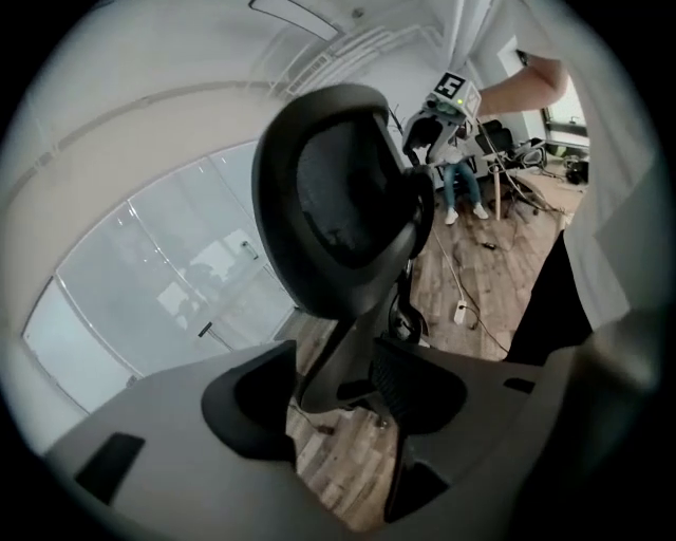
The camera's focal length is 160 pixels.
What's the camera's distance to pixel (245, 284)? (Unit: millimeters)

1790

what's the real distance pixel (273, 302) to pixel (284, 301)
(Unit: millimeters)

178

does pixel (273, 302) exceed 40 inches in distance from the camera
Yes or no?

yes

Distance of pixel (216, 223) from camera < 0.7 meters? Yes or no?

no

